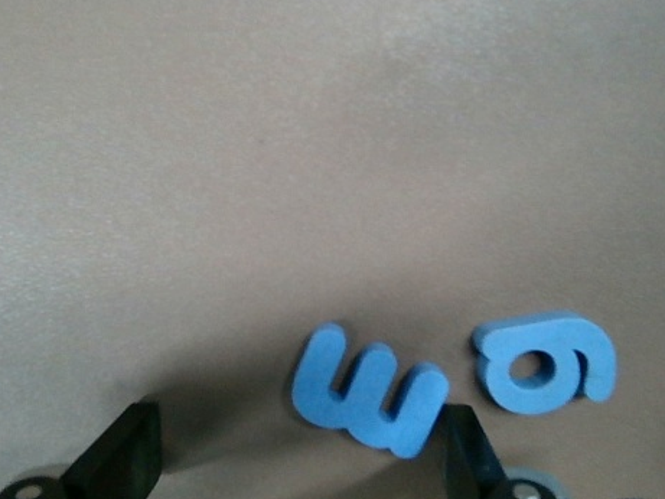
[INFO] depth at the bench near (305, 91) (cm): 13.6
[INFO] viewer distance to the point at (297, 460) (cm): 14.9
[INFO] the point at (103, 342) camera range (cm): 14.5
[INFO] Euclidean distance the point at (593, 460) to the bench near (305, 91) (cm): 12.2
[INFO] the point at (403, 460) depth estimate (cm): 14.9
[INFO] the point at (466, 67) camera distance (cm): 13.5
[INFO] the point at (447, 336) distance from viewpoint (cm): 14.5
